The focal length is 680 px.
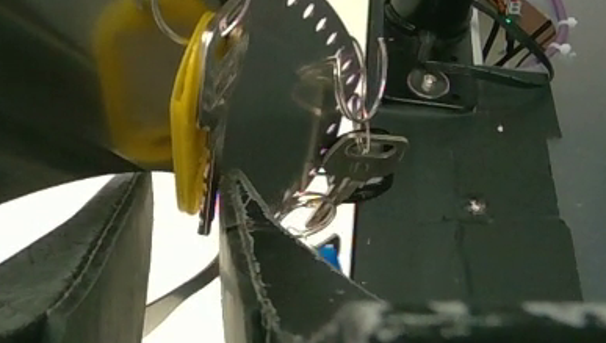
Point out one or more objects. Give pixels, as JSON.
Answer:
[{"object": "yellow tag", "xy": [188, 129]}]

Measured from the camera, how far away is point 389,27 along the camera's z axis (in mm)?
543

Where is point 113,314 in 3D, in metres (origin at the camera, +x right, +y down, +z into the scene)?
(-0.025, 0.019, 0.090)

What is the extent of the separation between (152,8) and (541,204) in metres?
0.384

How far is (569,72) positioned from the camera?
544 millimetres

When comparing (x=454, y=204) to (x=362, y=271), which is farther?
(x=454, y=204)

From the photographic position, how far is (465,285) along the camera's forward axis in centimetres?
42.4

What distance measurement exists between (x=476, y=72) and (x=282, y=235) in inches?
17.60

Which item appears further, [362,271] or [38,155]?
[362,271]

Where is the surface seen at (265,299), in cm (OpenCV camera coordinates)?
(-0.5, 1.4, 7.9)

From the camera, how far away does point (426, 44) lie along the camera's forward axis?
531 millimetres

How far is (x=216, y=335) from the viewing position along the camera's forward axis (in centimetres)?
39.5

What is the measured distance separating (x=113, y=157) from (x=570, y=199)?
38.9 cm

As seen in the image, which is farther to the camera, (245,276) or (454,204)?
(454,204)

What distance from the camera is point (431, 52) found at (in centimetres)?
53.1

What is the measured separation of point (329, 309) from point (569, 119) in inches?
18.74

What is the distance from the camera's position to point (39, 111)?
13.1 centimetres

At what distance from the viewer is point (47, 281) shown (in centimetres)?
8.1
